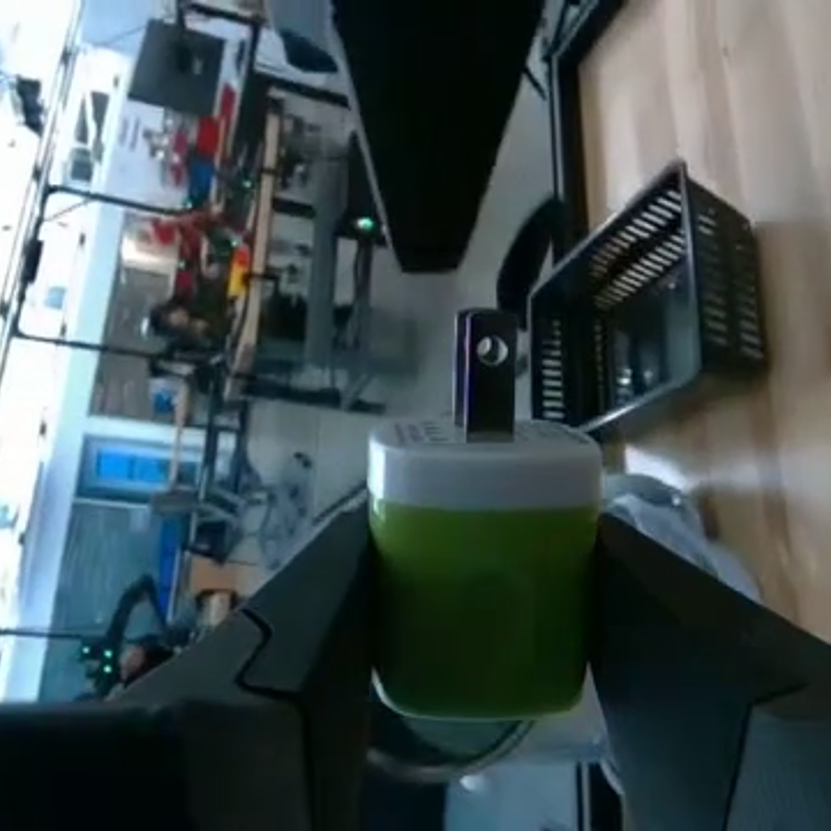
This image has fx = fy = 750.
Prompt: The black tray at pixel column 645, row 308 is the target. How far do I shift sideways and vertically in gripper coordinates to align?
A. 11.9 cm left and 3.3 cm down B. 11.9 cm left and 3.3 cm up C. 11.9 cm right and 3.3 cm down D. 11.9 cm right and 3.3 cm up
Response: C. 11.9 cm right and 3.3 cm down

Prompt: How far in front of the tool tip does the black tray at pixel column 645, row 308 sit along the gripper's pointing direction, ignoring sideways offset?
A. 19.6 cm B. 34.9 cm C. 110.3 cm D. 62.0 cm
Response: B. 34.9 cm

